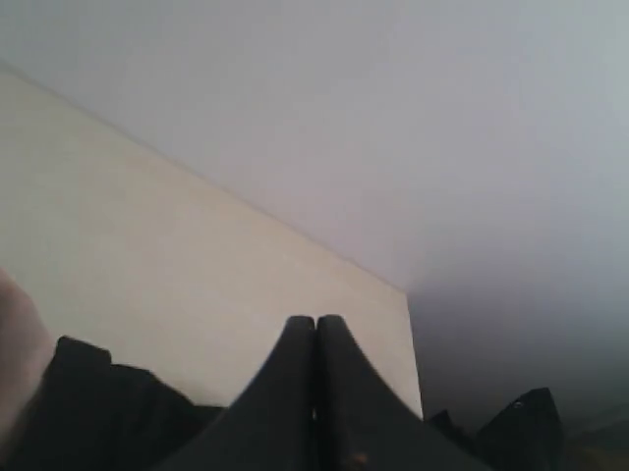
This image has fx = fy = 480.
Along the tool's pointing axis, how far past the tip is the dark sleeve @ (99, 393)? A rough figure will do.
Roughly 15 centimetres
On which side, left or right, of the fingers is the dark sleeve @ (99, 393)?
Left
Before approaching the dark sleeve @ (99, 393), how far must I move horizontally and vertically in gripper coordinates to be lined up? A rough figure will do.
13 centimetres left, then 14 centimetres down
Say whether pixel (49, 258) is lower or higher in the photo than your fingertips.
Higher
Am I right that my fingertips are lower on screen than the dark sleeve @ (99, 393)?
No
